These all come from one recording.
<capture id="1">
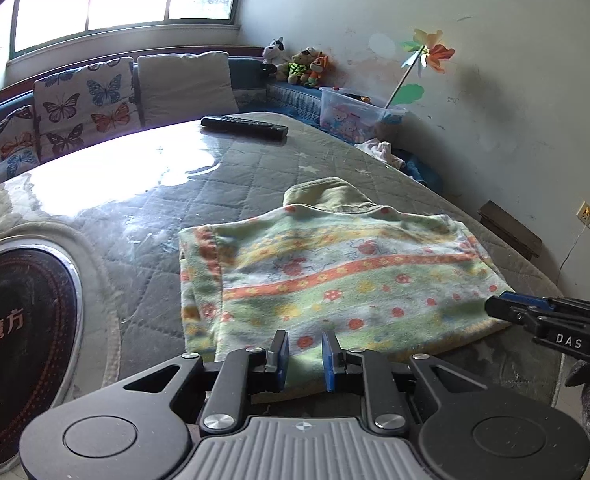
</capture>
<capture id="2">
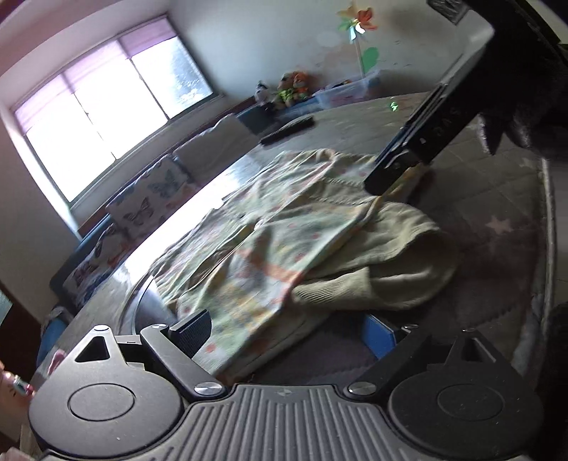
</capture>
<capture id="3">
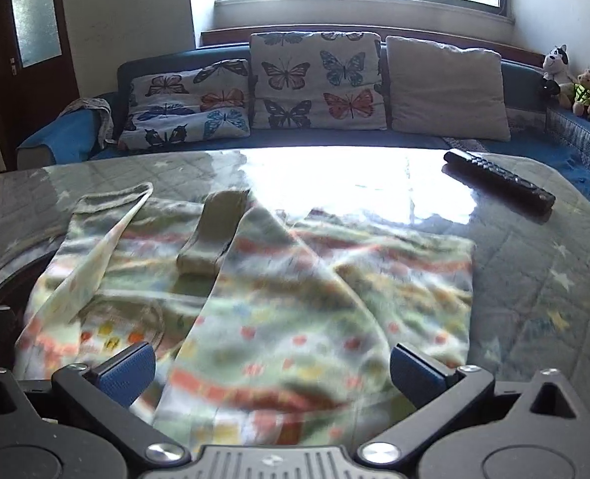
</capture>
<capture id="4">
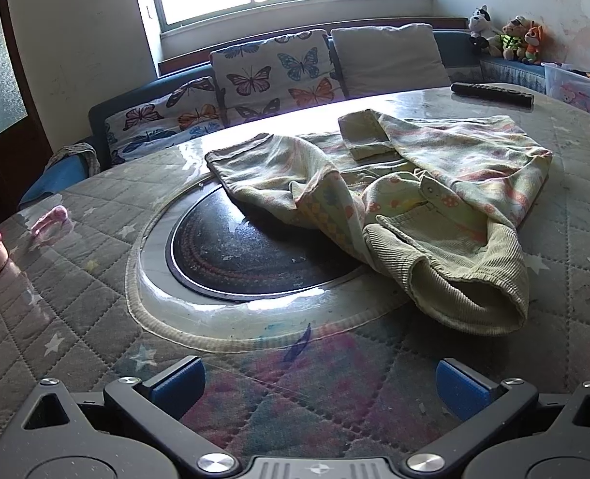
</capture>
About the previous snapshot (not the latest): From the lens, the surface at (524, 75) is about 5.0 ft away.
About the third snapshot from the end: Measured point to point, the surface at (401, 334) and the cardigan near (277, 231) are 0.6 ft apart.
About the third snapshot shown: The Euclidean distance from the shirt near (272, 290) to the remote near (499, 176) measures 1.1 ft.
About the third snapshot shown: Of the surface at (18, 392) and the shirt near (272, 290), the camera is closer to the surface at (18, 392).
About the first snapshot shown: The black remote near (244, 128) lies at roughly 1.7 ft from the camera.
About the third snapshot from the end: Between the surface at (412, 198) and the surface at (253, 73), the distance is 8.3 ft.
